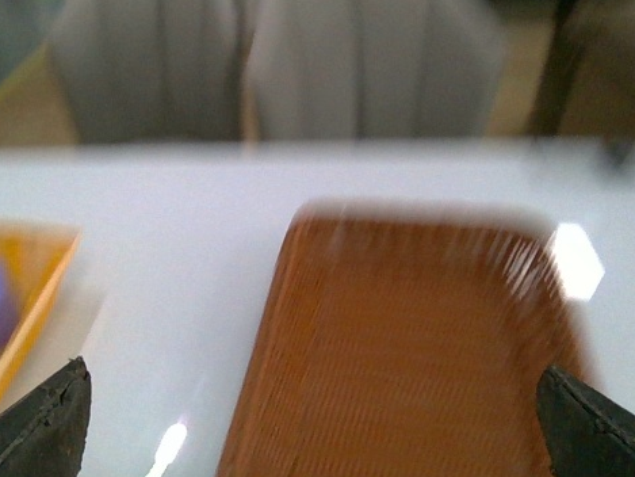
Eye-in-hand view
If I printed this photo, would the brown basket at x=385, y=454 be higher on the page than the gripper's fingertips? No.
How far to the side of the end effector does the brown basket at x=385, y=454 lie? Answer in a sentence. I'd say 77 mm to the right.
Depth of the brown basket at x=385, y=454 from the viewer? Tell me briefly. Estimated at 401 mm.
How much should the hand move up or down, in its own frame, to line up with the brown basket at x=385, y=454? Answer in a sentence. Moving 258 mm down aligns it.
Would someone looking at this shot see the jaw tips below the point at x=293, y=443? No.
